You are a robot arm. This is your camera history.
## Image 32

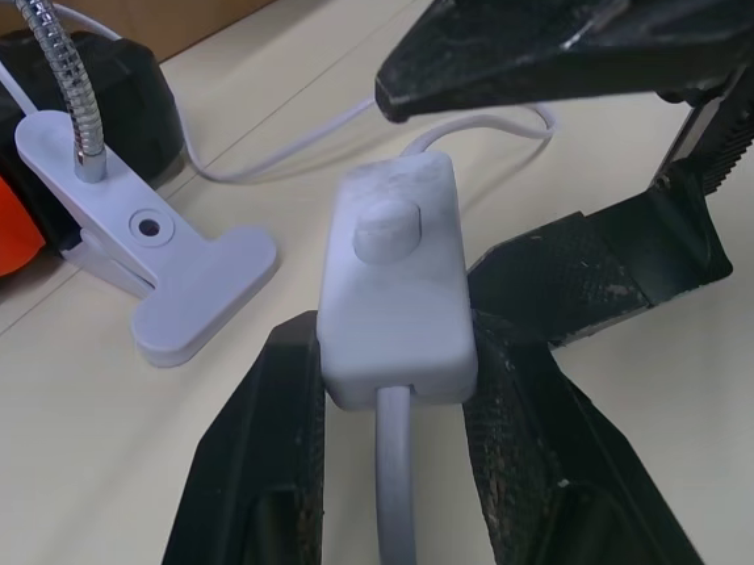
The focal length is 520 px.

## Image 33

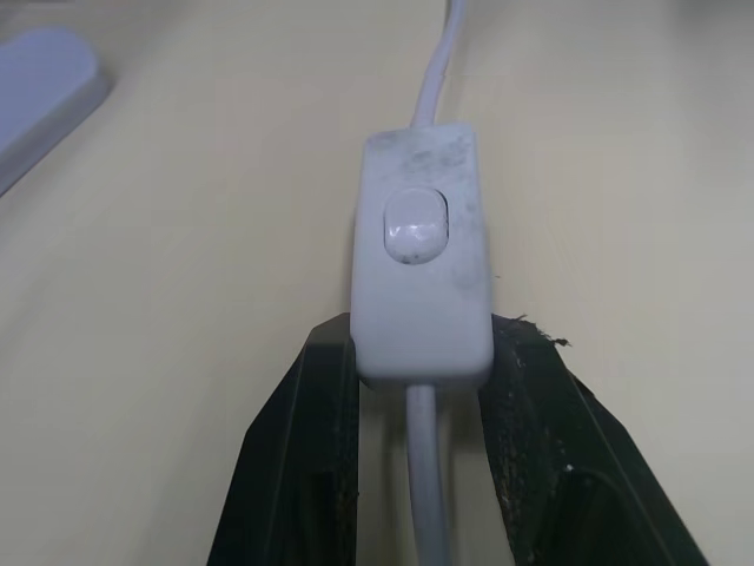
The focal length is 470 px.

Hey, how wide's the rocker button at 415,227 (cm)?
About 1.2 cm.

